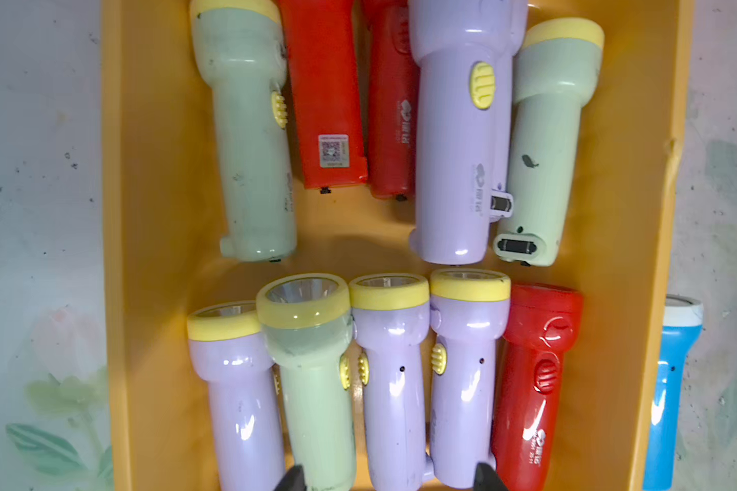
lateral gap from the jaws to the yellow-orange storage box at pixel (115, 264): 0.107m to the left.
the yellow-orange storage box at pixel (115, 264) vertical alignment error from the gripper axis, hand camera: 0.031m up.
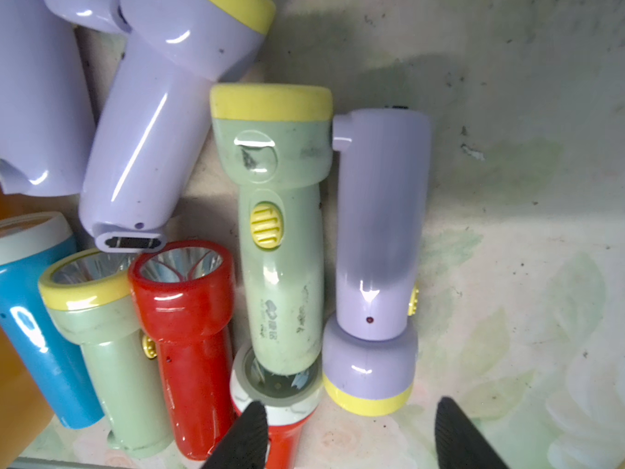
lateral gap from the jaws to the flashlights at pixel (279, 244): 0.027m to the left.
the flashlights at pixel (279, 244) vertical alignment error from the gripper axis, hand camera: 0.027m up.
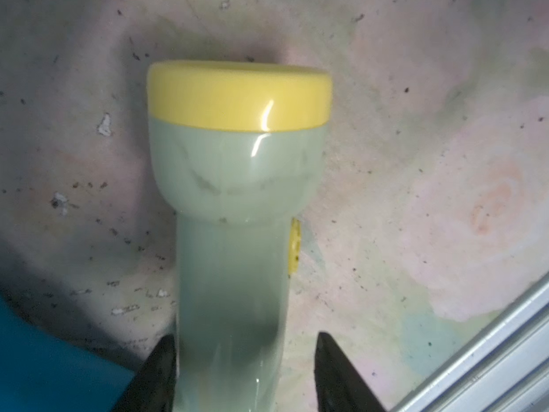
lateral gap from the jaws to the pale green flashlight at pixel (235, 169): 0.002m to the left.
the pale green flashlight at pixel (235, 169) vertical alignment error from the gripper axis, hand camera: 0.059m up.
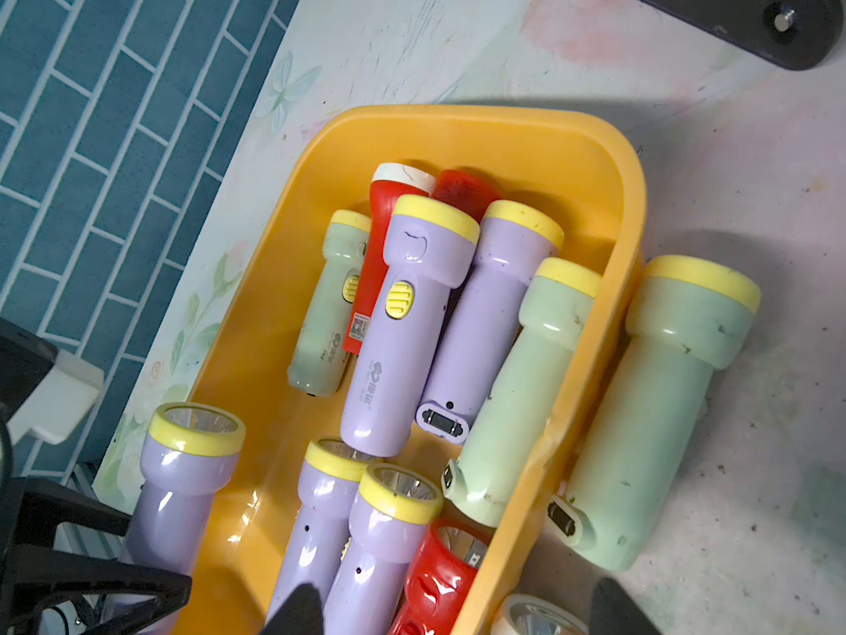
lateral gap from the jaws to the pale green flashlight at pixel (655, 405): 0.083m to the right.
